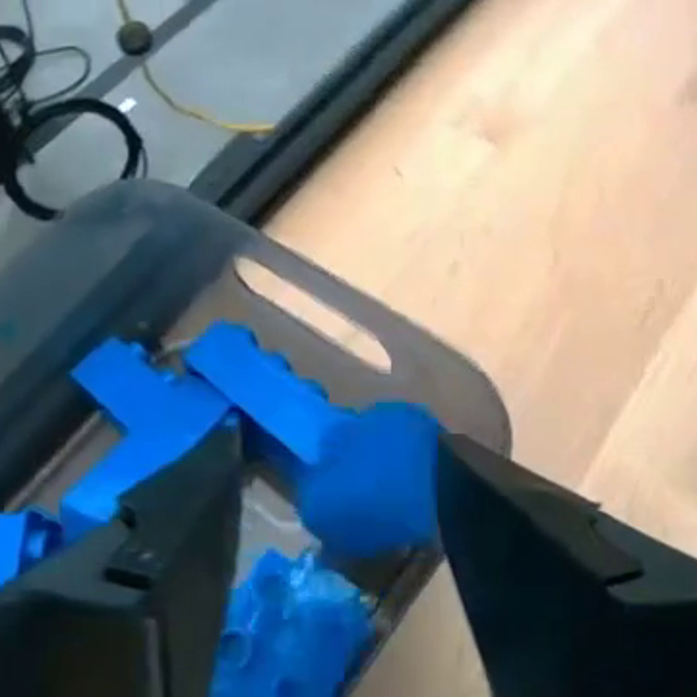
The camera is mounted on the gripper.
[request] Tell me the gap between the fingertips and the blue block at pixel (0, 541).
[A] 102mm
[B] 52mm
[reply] A
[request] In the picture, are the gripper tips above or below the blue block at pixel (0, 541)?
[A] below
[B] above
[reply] B
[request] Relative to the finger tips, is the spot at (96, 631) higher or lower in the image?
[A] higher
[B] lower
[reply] B
